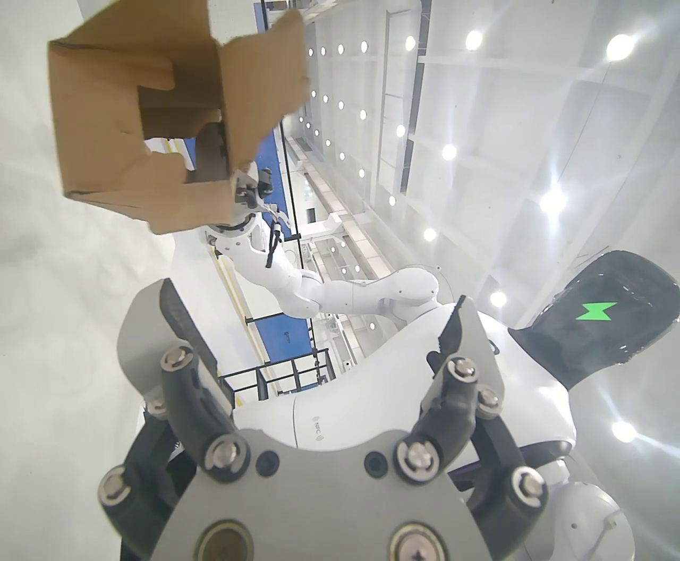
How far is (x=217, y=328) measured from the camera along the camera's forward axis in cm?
278.6

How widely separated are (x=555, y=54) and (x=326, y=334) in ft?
18.16

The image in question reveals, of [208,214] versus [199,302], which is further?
[199,302]

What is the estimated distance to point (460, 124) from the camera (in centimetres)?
395.9

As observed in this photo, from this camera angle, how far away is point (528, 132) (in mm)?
3217

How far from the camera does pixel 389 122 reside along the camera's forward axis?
5.20m

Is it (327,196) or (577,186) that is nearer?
(577,186)

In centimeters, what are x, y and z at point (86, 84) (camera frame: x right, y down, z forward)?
(-11.2, -9.4, 10.7)

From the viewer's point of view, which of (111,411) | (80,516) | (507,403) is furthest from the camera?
(507,403)

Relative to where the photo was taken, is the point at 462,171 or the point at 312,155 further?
the point at 312,155

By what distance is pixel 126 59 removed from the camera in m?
0.11

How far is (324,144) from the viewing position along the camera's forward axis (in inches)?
284.69

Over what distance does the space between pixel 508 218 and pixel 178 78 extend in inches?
186.78

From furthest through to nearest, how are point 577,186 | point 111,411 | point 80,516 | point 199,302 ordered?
point 577,186, point 199,302, point 111,411, point 80,516

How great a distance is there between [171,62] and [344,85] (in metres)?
7.50

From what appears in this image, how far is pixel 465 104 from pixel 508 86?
67.2 centimetres

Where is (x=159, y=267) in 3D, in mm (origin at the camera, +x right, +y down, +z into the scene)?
(-338, -36, 509)

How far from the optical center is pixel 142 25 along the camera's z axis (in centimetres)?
9.5

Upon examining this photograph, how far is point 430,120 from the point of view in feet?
14.47

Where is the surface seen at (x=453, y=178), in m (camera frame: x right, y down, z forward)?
(2.259, -1.862, 4.366)

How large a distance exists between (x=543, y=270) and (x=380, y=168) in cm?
388.3

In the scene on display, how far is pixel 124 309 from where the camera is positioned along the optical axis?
1.190ft

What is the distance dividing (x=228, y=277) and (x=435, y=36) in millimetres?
5010
